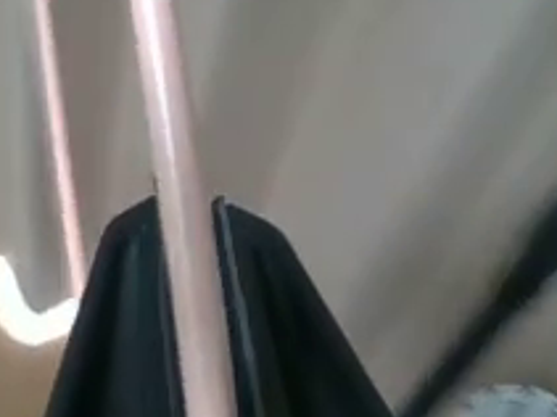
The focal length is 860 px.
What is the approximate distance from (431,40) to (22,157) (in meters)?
0.483

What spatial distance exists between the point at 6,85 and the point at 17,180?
0.162 meters

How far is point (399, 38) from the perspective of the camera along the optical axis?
0.769m

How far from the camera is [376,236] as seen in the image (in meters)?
0.994

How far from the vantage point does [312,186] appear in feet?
3.059

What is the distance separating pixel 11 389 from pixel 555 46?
0.755 m

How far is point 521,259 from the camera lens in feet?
3.089

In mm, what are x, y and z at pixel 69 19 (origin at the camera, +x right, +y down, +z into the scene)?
(-196, -177, 800)

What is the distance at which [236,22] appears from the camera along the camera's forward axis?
31.40 inches

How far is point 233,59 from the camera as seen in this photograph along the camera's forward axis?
82.7 cm

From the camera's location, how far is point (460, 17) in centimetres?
75.6

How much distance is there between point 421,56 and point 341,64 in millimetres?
67

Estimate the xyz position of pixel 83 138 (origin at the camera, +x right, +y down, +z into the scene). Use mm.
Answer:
(-213, -76, 925)

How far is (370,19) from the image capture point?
0.749 metres

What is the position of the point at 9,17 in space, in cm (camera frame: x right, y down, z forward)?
(-26.5, -18.9, 83.3)

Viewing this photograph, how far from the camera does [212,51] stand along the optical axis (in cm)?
81.6
